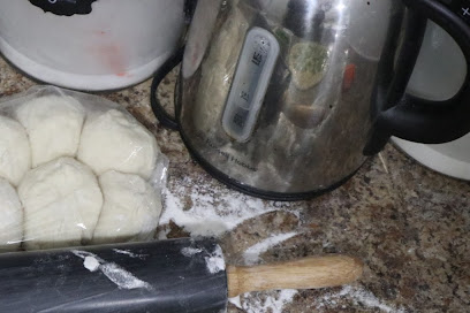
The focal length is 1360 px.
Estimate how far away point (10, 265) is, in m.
0.867
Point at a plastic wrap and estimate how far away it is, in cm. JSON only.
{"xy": [19, 172], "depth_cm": 93.2}
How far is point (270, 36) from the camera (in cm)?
84.6
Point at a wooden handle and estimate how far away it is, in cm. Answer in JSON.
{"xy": [294, 274], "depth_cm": 89.3}
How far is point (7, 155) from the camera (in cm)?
92.5
